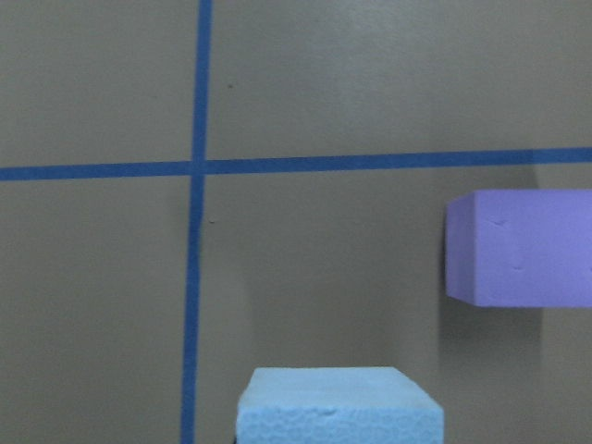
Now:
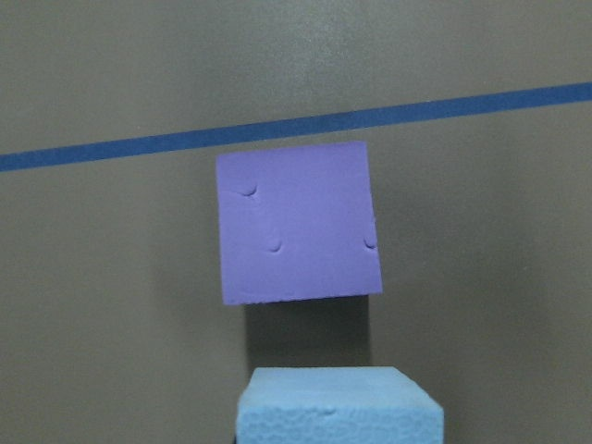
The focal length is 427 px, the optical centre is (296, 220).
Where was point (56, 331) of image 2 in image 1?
[284, 304]
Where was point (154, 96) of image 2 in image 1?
[373, 118]
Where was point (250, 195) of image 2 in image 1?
[501, 224]
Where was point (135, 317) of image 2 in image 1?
[349, 299]
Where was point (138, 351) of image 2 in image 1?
[351, 326]
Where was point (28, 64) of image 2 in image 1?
[263, 79]
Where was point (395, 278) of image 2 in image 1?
hidden
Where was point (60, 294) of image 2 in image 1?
[288, 275]
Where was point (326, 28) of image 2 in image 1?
[525, 73]
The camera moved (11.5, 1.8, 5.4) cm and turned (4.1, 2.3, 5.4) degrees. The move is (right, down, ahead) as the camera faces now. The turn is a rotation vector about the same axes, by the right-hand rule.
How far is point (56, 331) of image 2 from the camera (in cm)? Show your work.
In image 1: (284, 304)
Lens distortion: small
Corrected for the turn = (284, 304) rotated by (-4.1, -2.3, -5.4) degrees = (276, 338)
Shift in x = 276 - 56 = 220 px
Pixels from centre = 276 - 296 = -20 px
Depth = (focal length × move right - pixels from centre × move ahead) / shift = (427 × 11.5 - (-20) × 5.4) / 220 = (4910.5 - (-108)) / 220 = 5018.5 / 220 = 22.8 cm
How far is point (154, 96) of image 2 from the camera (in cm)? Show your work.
In image 1: (373, 118)
Lens distortion: small
Corrected for the turn = (373, 118) rotated by (-4.1, -2.3, -5.4) degrees = (346, 144)
Shift in x = 346 - 154 = 192 px
Pixels from centre = 346 - 296 = 50 px
Depth = (focal length × move right - pixels from centre × move ahead) / shift = (427 × 11.5 - 50 × 5.4) / 192 = (4910.5 - 270) / 192 = 4640.5 / 192 = 24.2 cm
